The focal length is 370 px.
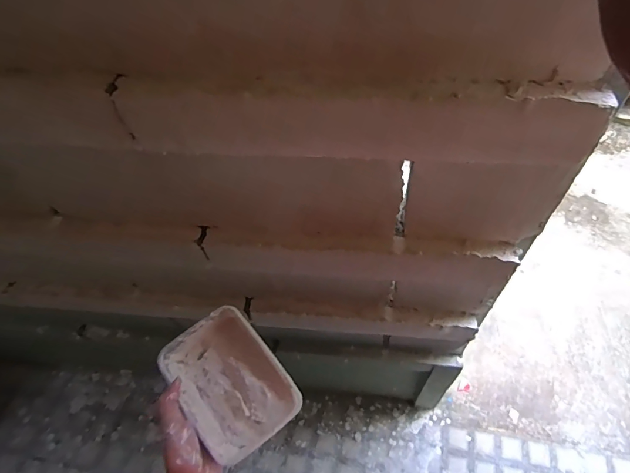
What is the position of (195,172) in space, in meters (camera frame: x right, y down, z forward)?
(-0.187, -0.101, 0.601)

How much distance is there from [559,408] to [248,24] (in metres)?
1.760

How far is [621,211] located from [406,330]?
188.4 cm

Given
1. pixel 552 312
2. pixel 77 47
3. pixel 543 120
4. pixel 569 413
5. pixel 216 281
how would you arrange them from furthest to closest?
1. pixel 552 312
2. pixel 569 413
3. pixel 216 281
4. pixel 77 47
5. pixel 543 120

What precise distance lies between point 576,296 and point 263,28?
77.73 inches

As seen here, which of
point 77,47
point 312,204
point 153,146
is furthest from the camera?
point 312,204

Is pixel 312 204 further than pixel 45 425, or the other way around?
pixel 45 425

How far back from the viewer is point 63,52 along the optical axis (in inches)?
16.44

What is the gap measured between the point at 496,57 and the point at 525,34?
0.098 feet

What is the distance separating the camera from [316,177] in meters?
0.575

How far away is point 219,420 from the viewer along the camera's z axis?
47.3 centimetres

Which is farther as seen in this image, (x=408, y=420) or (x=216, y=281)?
(x=408, y=420)

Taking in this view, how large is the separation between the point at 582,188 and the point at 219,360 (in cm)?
234.6

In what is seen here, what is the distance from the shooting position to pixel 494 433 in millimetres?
1368

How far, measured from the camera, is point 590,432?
1350mm

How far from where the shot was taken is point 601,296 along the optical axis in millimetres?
1705

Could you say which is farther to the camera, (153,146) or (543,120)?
(153,146)

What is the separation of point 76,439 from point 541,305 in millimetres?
2079

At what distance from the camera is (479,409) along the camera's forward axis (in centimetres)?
142.9

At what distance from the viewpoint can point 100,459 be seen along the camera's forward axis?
4.747ft

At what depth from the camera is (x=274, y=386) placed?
0.468 metres

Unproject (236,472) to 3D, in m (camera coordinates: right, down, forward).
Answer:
(-0.284, 0.869, 1.361)

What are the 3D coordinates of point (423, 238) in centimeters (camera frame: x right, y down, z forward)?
(18.3, 0.3, 59.9)
